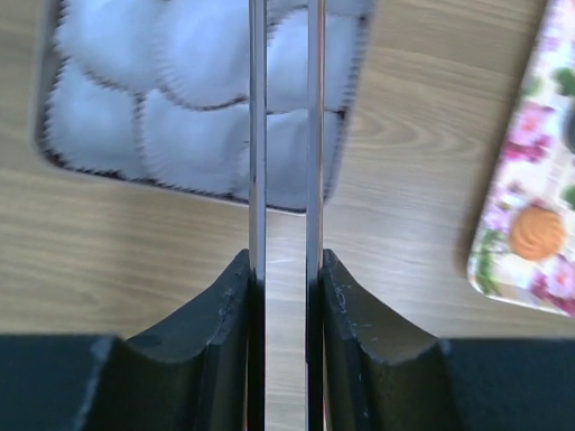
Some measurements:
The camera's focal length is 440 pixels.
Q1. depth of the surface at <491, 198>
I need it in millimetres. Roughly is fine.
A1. approximately 331 mm

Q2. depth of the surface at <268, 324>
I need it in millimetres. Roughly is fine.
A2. approximately 346 mm

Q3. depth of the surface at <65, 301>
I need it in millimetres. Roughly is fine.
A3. approximately 333 mm

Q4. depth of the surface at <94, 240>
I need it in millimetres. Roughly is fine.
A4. approximately 325 mm

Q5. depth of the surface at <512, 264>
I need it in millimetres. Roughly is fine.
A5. approximately 343 mm

